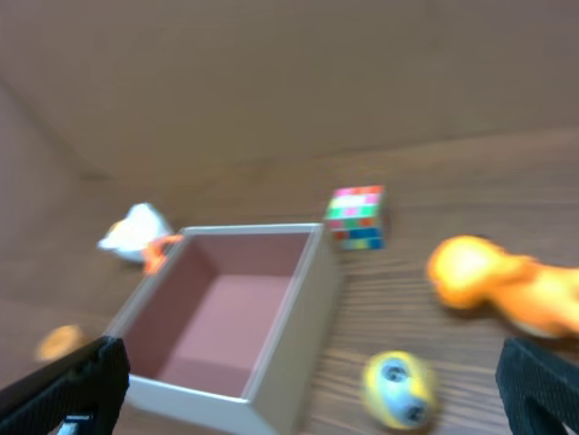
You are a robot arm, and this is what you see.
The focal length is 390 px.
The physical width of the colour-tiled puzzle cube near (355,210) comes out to 2.6 in.
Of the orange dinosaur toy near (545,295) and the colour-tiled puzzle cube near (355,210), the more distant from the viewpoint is the colour-tiled puzzle cube.
